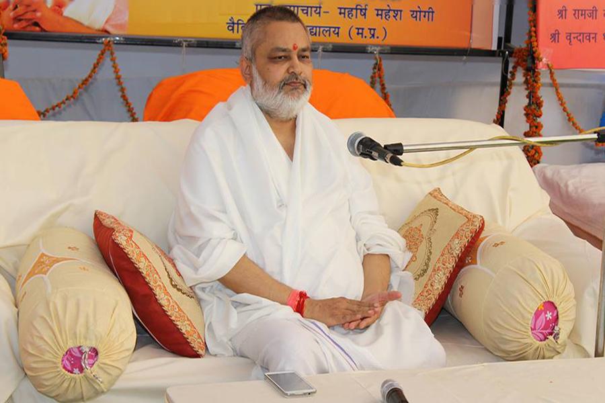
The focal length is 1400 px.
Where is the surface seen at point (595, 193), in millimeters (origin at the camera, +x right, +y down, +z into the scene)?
(1414, -37, 6738)

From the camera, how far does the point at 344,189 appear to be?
15.6ft

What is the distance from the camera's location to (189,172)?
174 inches

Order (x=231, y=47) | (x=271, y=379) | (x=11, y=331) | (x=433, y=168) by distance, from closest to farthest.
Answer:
(x=271, y=379)
(x=11, y=331)
(x=433, y=168)
(x=231, y=47)

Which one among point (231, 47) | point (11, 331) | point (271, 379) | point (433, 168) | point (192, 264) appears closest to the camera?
point (271, 379)

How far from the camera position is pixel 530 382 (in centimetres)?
290

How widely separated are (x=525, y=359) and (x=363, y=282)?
660 millimetres

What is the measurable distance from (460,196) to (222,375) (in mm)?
1692

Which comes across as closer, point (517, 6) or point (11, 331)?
point (11, 331)

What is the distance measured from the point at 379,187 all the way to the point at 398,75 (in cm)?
409

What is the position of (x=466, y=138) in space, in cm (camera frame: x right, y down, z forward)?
(65, -25, 552)

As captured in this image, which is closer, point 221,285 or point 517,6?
point 221,285

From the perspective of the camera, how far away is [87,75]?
821 centimetres

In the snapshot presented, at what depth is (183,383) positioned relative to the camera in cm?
378

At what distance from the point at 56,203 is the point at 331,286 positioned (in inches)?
37.8

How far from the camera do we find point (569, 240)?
15.7ft

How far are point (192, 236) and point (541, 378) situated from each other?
166 centimetres

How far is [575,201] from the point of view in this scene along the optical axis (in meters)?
6.83

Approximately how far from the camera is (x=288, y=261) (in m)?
4.34

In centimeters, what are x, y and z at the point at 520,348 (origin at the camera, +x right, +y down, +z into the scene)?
(63, 43, 406)

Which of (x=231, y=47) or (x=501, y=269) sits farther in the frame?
(x=231, y=47)

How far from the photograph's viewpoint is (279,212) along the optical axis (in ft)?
14.5

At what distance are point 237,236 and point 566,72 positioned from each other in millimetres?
5447
